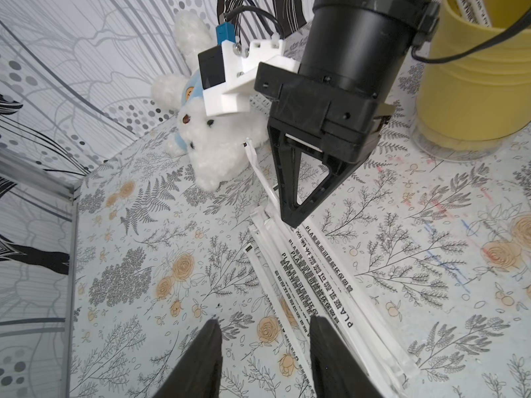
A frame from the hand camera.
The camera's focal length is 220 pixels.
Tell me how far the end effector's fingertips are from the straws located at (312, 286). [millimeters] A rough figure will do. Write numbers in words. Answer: one hundred eighty-four millimetres
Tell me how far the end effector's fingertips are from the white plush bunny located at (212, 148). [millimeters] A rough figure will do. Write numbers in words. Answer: two hundred sixty-five millimetres
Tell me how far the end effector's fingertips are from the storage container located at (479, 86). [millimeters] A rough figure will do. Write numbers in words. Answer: two hundred fifty-seven millimetres
